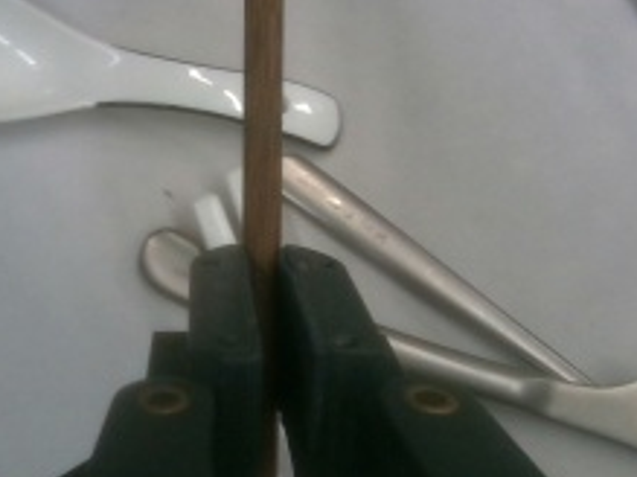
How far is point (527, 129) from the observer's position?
0.655 ft

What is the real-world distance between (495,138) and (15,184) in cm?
14.0

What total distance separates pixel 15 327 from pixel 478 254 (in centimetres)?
13.1

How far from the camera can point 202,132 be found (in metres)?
0.182

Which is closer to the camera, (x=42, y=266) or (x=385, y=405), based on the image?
(x=385, y=405)

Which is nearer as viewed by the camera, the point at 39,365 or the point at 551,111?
the point at 39,365

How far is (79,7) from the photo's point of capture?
0.602 ft

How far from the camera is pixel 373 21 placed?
0.198 meters

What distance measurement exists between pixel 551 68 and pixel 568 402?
98 millimetres

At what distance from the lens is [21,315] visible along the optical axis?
16.3cm

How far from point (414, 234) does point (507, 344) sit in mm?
39

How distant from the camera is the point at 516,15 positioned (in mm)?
206

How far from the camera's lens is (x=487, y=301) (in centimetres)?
18.4

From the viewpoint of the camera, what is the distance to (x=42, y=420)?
0.522 feet

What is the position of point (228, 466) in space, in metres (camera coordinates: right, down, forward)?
(-0.011, 0.027, 0.073)

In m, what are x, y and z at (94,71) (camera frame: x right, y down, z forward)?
(-0.062, -0.047, 0.168)

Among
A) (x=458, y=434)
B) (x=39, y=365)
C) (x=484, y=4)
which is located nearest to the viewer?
(x=458, y=434)
